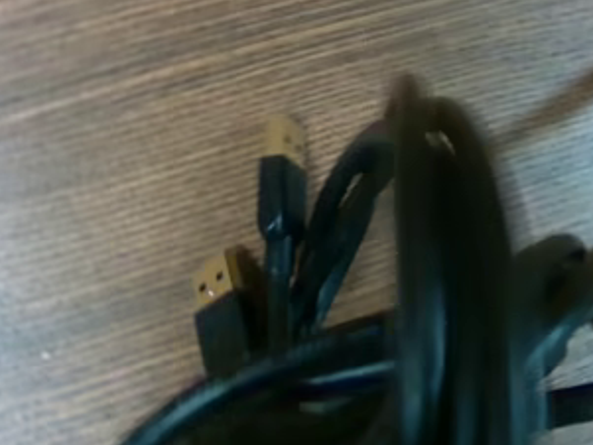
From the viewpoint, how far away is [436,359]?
75 mm

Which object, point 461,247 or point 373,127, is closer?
point 461,247

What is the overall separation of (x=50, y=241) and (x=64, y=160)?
0.066 ft

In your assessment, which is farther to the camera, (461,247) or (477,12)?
(477,12)

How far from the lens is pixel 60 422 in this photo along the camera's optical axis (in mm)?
166

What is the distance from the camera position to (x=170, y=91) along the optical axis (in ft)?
0.544

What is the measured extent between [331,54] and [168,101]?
4.5 centimetres

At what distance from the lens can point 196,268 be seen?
0.169m

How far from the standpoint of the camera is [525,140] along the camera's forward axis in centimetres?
18.3

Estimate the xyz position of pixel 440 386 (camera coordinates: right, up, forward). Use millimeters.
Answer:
(17, -20, 75)

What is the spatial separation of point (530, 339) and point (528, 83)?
0.128 meters

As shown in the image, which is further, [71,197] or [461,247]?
[71,197]

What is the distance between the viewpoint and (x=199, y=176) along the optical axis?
0.552 feet

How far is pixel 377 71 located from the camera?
0.174 m

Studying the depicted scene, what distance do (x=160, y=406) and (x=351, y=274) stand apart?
2.38 inches

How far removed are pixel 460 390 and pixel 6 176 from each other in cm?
12.8

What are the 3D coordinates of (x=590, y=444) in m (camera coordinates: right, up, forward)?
(0.092, -0.070, 0.192)

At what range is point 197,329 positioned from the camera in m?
0.166

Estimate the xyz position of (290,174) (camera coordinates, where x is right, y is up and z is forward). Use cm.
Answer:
(-0.1, 1.2, 16.6)

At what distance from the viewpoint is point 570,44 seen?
0.184 meters

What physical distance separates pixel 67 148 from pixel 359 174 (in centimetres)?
7.3
